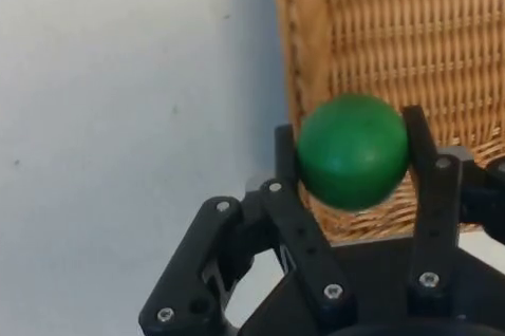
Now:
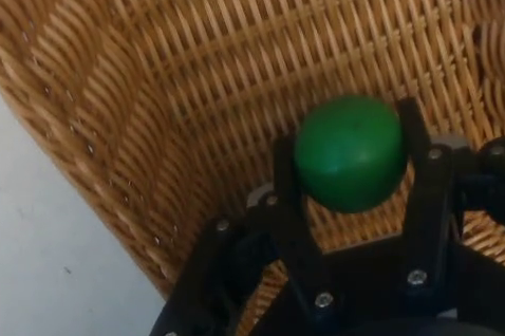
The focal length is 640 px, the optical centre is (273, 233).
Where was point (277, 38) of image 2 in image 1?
out of view
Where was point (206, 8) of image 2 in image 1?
out of view
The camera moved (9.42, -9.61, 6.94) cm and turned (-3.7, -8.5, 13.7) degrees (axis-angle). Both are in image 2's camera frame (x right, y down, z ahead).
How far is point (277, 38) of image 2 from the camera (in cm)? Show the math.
Same point in image 1: out of view, so can't triangulate
Depth by eye ≈ 26.2 cm
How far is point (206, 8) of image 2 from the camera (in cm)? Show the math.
Same point in image 1: out of view, so can't triangulate
Depth by eye ≈ 25.3 cm
